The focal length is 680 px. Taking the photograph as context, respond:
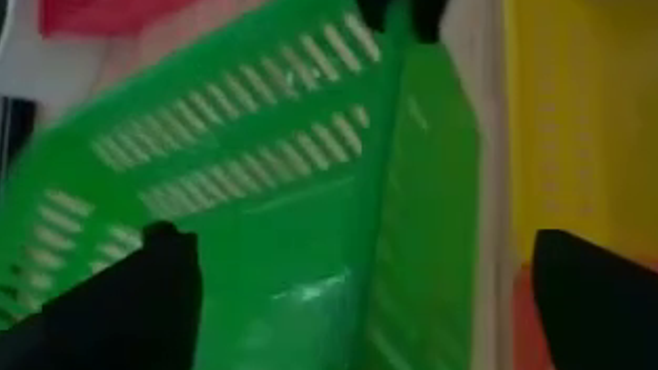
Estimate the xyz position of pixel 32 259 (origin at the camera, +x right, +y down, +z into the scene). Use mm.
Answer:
(-97, 24, 222)

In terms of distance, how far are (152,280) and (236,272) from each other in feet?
0.432

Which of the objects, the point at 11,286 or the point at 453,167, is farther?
the point at 11,286

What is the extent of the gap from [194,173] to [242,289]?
0.142 feet

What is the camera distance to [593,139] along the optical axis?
257 millimetres

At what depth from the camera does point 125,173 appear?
235 millimetres

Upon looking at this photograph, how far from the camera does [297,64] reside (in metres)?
0.187

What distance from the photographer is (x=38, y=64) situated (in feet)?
1.539

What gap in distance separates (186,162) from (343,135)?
5.8cm

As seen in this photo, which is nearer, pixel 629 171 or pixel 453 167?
pixel 453 167

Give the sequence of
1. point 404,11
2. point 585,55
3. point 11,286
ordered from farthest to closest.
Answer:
point 585,55 > point 11,286 > point 404,11

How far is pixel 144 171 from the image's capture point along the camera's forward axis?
0.759 feet

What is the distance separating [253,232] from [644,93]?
0.513 feet

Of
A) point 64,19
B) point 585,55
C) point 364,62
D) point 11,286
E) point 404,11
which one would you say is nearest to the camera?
point 404,11

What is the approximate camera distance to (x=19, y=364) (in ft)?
0.203

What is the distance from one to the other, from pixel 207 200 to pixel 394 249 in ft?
0.411

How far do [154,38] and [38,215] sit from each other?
0.260m

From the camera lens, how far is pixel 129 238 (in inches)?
9.64

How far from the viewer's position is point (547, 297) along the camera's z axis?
10.1cm

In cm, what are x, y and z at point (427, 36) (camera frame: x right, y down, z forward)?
(2.0, -3.0, 13.6)

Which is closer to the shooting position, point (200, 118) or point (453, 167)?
point (453, 167)

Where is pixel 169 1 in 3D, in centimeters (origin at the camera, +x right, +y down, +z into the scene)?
(-10.3, -11.9, 43.2)

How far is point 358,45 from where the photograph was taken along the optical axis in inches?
6.96
